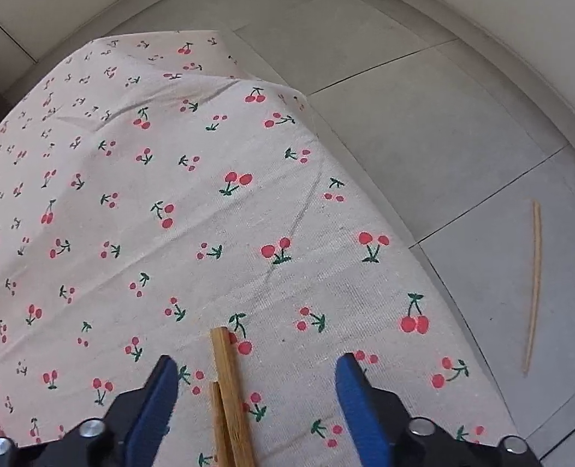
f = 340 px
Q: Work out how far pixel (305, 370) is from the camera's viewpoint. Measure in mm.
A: 130 millimetres
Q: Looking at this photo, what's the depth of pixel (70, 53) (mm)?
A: 771 millimetres
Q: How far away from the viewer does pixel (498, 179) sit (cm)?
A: 42.0 centimetres
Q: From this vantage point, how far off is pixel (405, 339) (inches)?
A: 5.0 inches
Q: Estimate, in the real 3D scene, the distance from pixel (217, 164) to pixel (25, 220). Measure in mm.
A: 148 millimetres
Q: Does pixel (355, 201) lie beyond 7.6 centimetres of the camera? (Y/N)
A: Y
